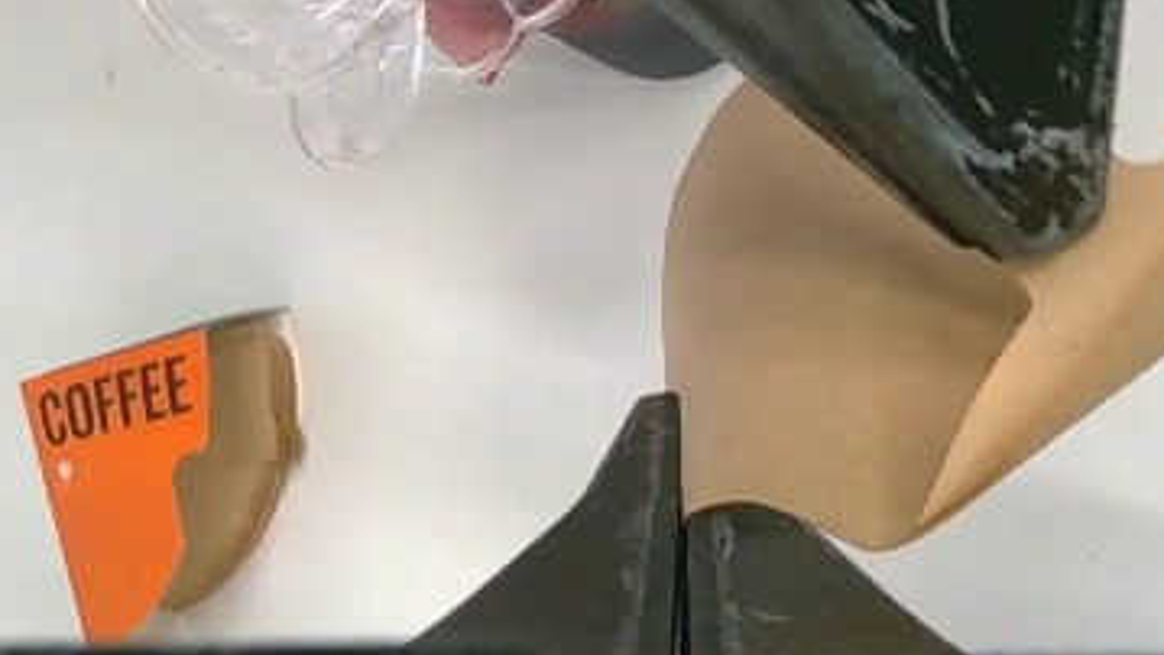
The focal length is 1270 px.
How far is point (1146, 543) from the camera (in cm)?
42.6
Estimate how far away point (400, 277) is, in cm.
54.6
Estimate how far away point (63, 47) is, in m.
0.62
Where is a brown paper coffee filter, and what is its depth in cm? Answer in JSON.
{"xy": [225, 488], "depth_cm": 54.9}
